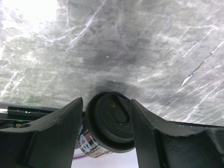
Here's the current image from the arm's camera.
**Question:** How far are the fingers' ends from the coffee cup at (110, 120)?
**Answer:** Approx. 0.036 m.

